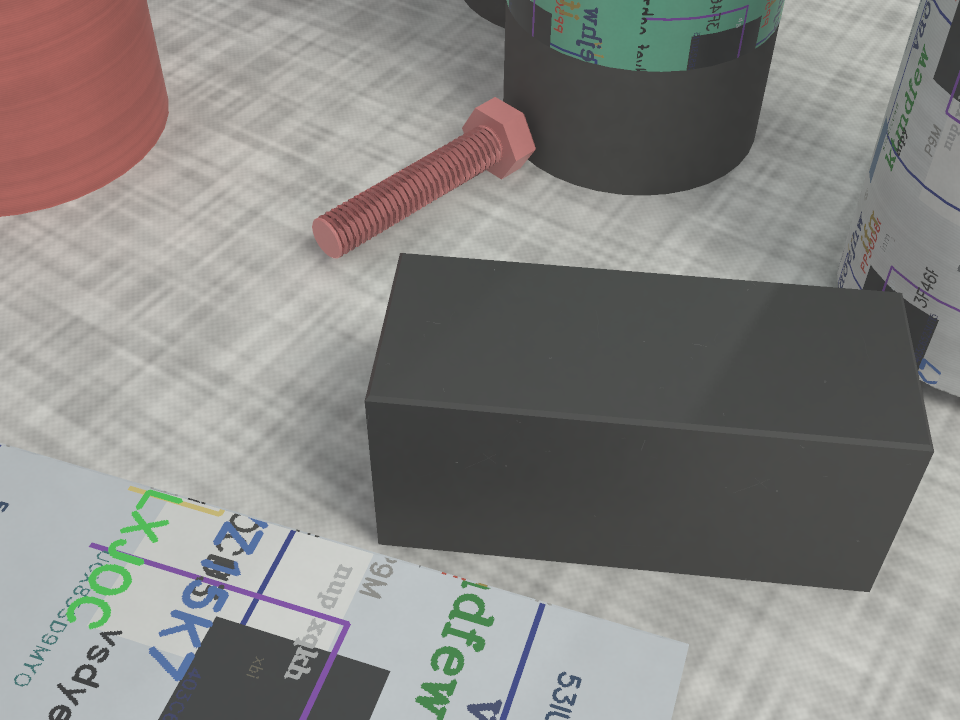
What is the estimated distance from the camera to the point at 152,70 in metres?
0.333

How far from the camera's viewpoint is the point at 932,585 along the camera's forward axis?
9.43 inches

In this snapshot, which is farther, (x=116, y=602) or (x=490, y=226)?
(x=490, y=226)

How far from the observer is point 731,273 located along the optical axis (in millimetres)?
305

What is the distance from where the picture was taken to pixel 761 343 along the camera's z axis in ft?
0.726

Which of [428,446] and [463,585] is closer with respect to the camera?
[463,585]

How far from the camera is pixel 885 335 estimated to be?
22.3 centimetres

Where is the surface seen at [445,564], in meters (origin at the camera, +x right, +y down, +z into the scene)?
(-0.007, 0.042, 0.242)

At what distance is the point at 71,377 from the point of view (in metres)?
0.277

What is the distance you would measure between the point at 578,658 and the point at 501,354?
5.9cm

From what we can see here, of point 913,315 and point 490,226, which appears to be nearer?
point 913,315

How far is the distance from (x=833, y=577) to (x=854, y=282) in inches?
3.11

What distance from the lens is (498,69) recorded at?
0.370 metres

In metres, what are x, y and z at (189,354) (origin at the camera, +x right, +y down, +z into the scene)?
(-0.070, -0.001, 0.283)

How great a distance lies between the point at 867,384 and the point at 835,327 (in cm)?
1.5

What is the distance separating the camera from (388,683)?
0.609 feet

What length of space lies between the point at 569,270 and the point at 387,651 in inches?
3.39
